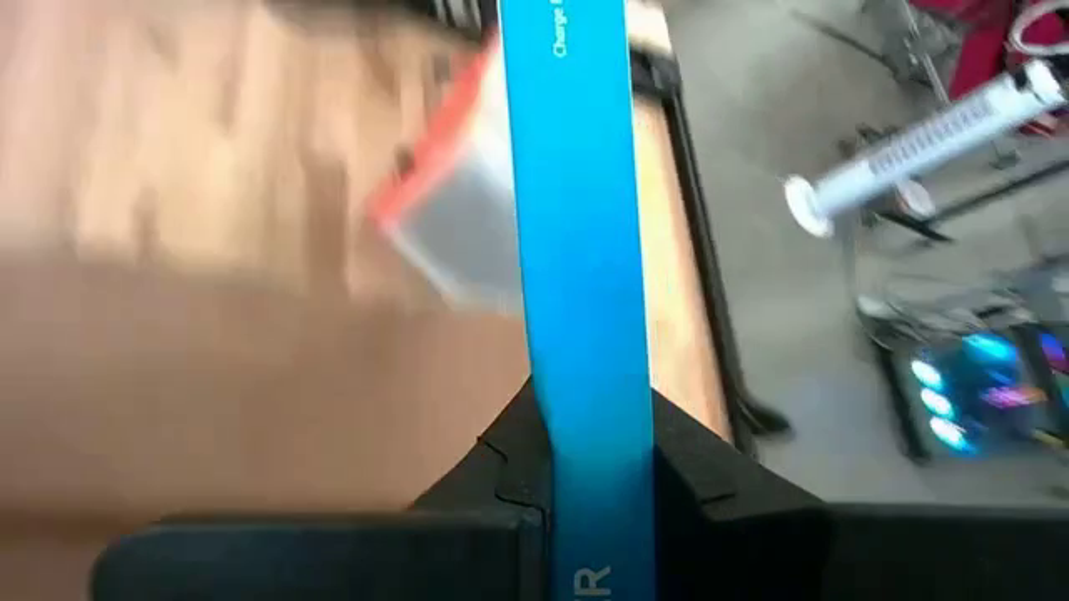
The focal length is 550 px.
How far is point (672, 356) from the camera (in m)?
0.582
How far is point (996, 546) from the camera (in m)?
0.036
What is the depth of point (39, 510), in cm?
30.2
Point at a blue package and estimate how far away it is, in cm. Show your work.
Pixel: (575, 217)
Opposite edges: (525, 304), (644, 295)
Apparent size = √((644 − 525)² + (304 − 295)²) = 119 px
True size ≈ 1.6 cm
Depth = focal length × true size ÷ apparent size = 550 × 1.6 ÷ 119 = 7.4 cm
